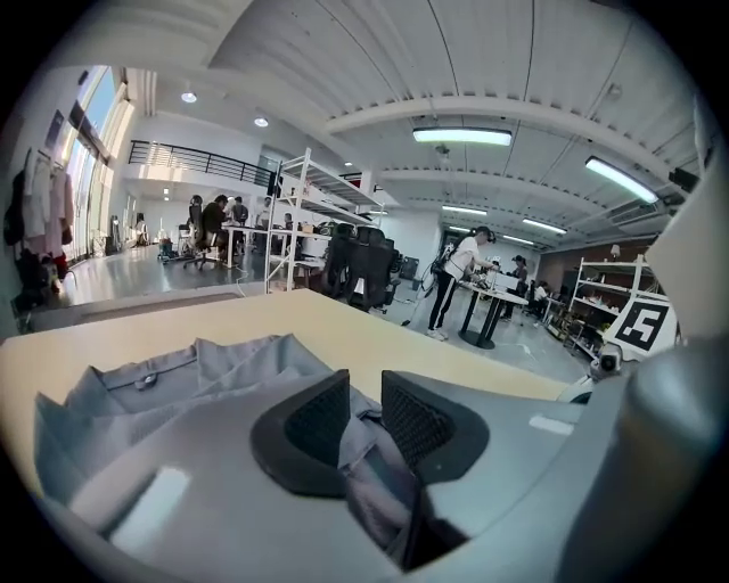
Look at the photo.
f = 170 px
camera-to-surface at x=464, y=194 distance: 370 centimetres
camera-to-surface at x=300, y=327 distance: 39 centimetres
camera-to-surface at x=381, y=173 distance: 358 centimetres
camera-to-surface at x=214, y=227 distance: 218 centimetres
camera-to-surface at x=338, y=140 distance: 229 centimetres
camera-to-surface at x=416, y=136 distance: 169 centimetres
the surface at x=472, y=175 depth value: 269 centimetres
